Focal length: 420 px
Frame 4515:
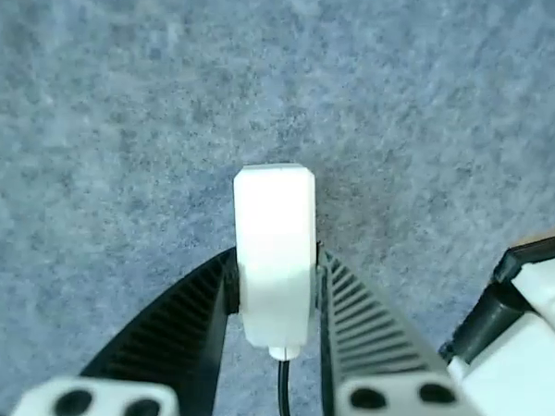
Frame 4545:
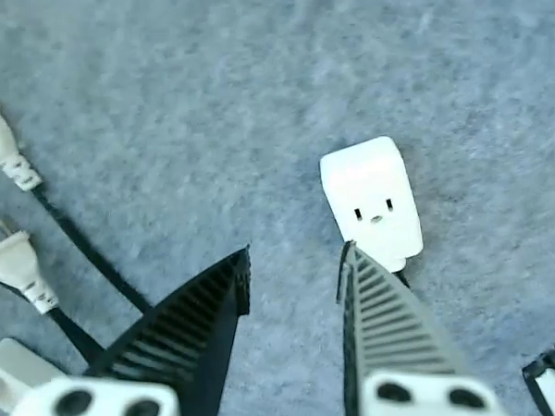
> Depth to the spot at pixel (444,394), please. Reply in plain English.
Roughly 3 inches from the viewpoint.
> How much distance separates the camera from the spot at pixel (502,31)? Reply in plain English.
Around 6 inches.
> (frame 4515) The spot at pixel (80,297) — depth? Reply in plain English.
I'd estimate 6 inches.
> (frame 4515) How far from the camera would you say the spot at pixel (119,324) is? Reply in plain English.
Its depth is about 6 inches.
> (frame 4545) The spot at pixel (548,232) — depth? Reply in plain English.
Maybe 7 inches.
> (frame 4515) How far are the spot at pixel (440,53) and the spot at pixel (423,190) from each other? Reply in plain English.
I get 2 inches.
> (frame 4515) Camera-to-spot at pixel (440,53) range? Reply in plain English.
5 inches or so.
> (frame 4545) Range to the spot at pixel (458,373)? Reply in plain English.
Roughly 3 inches.
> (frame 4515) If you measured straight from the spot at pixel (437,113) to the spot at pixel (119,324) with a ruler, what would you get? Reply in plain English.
Around 5 inches, point to point.
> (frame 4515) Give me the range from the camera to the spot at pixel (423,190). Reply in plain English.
That's 6 inches.
